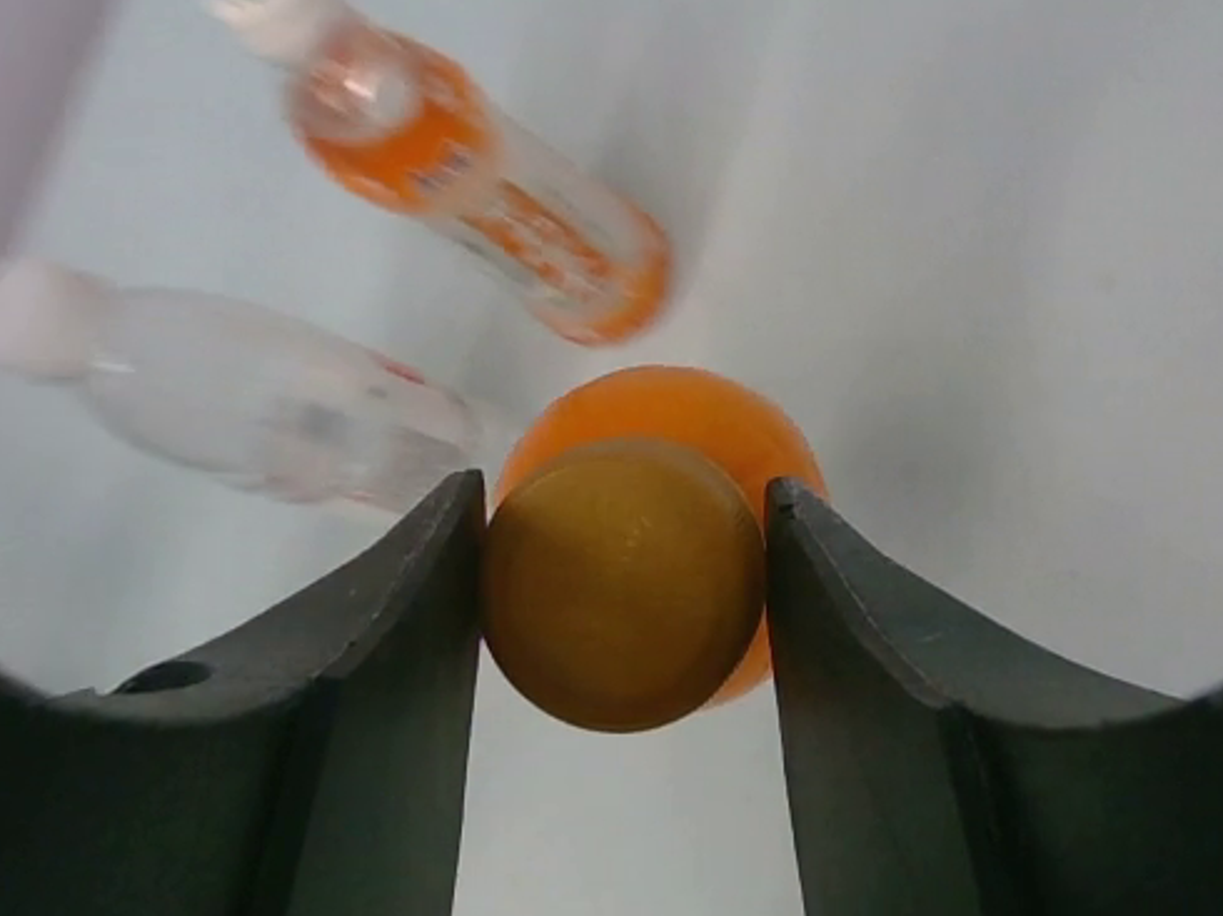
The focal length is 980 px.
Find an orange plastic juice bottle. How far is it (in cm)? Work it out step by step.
Pixel: (388, 113)
Opposite edges: (384, 207), (475, 88)
Apparent size = sqrt((475 - 384)^2 + (207 - 88)^2) = 150 px
Real size ≈ 4.6 cm
Distance from the camera = focal length * real size / apparent size = 980 * 4.6 / 150 = 30.1 cm
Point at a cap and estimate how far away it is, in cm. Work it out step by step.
Pixel: (38, 308)
Opposite edges: (20, 371), (51, 263)
Apparent size = sqrt((51 - 20)^2 + (371 - 263)^2) = 112 px
Real size ≈ 3.0 cm
Distance from the camera = focal length * real size / apparent size = 980 * 3.0 / 112 = 26.2 cm
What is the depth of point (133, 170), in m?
0.640
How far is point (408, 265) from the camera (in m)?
0.503
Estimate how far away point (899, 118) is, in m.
0.402
